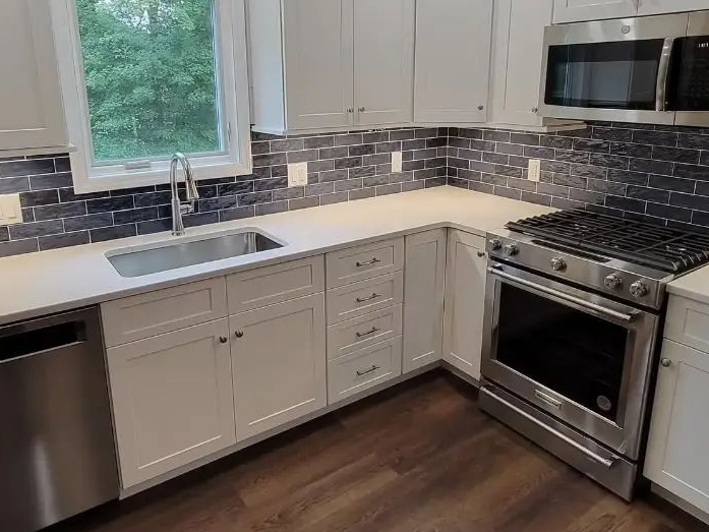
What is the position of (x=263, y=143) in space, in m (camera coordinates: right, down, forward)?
(-0.47, -0.63, 2.67)

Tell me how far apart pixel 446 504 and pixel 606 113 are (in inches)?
67.2

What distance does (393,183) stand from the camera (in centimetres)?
327

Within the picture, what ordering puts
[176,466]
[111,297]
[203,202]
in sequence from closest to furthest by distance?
[111,297]
[176,466]
[203,202]

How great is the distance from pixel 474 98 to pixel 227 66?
1.27 m

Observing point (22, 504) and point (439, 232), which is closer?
point (22, 504)

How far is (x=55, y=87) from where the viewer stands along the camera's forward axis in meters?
1.76

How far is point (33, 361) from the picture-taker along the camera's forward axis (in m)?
1.68

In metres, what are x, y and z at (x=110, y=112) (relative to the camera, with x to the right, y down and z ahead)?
(-1.09, -0.69, 2.25)

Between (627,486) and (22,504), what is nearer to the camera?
(22,504)

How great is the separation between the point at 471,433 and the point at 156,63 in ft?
7.42

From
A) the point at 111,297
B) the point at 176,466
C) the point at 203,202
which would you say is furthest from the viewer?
the point at 203,202

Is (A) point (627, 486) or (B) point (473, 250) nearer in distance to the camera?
(A) point (627, 486)

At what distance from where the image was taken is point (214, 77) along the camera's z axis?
2.51 meters

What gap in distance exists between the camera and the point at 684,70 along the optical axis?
2054 millimetres

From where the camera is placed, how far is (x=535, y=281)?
7.80 ft

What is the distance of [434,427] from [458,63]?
1.82m

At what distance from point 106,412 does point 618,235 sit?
85.3 inches

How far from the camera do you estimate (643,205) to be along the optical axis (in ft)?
8.63

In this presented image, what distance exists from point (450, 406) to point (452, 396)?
98mm

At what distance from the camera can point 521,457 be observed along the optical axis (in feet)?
8.21

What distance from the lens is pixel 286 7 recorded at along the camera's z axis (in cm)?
228

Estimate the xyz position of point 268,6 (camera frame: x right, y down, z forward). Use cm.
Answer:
(-39, -118, 233)
